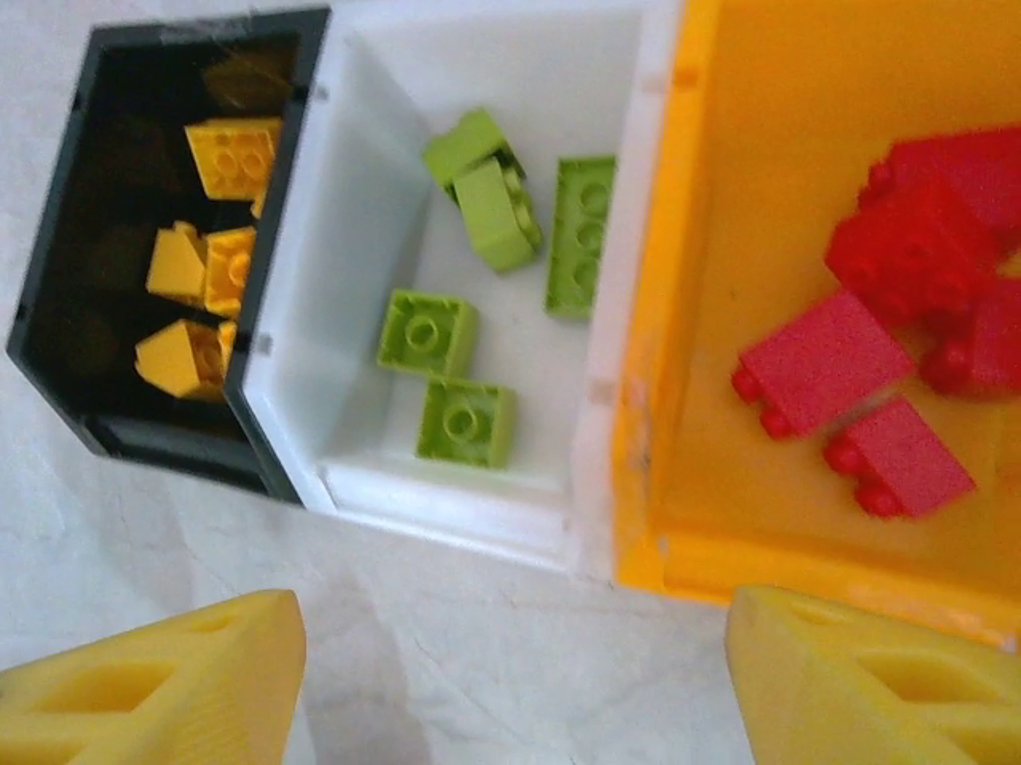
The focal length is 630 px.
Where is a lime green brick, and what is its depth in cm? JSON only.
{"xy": [476, 139], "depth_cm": 24.1}
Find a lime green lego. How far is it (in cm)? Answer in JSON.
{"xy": [583, 176], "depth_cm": 24.7}
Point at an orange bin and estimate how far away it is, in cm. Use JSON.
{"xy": [795, 91], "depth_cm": 19.4}
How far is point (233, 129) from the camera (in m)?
0.28
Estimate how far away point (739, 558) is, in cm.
17.7
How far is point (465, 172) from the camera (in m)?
0.24
